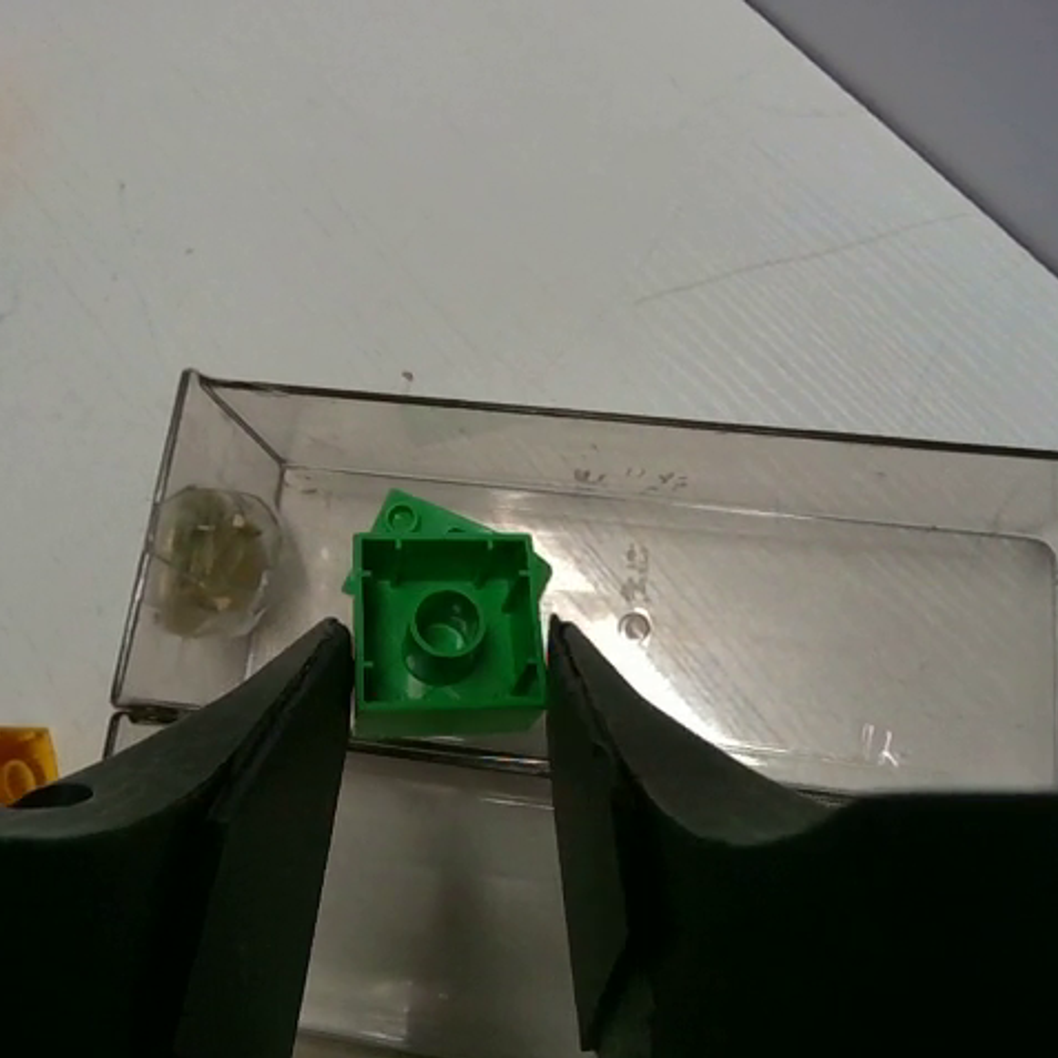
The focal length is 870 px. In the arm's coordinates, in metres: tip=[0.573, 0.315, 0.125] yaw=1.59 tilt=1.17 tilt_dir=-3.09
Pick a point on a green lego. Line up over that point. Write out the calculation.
Green lego: at (446, 604)
Spot straight below the gripper: (447, 641)
Error right in the picture ~ 0.000 m
Error up in the picture ~ 0.007 m
Picture right, in the arm's axes = (cos(yaw), sin(yaw)) = (cos(1.59), sin(1.59)) = (-0.019, 1.000)
Picture up, in the arm's axes = (-sin(yaw), cos(yaw)) = (-1.000, -0.019)
Move = error right * picture right + error up * picture up = 0.000 * (-0.019, 1.000) + 0.007 * (-1.000, -0.019) = (-0.007, 0.000) m
Target = tip + move = (0.573, 0.315) + (-0.007, 0.000) = (0.566, 0.315) m
Distance to move = sqrt((-0.007)**2 + 0.000**2) = 0.007 m
Lined up to begin with (within 0.02 m)? 0.007 < 0.02, so yes
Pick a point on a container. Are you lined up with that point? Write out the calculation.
Container: at (870, 615)
Spot straight below the gripper: (447, 641)
Error right in the picture ~ 0.104 m
Error up in the picture ~ 0.022 m
Picture right, in the arm's axes = (cos(yaw), sin(yaw)) = (cos(1.59), sin(1.59)) = (-0.019, 1.000)
Picture up, in the arm's axes = (-sin(yaw), cos(yaw)) = (-1.000, -0.019)
Move = error right * picture right + error up * picture up = 0.104 * (-0.019, 1.000) + 0.022 * (-1.000, -0.019) = (-0.024, 0.104) m
Target = tip + move = (0.573, 0.315) + (-0.024, 0.104) = (0.549, 0.419) m
Distance to move = sqrt((-0.024)**2 + 0.104**2) = 0.107 m
Lined up (within 0.02 m)? 0.107 >= 0.02, so no
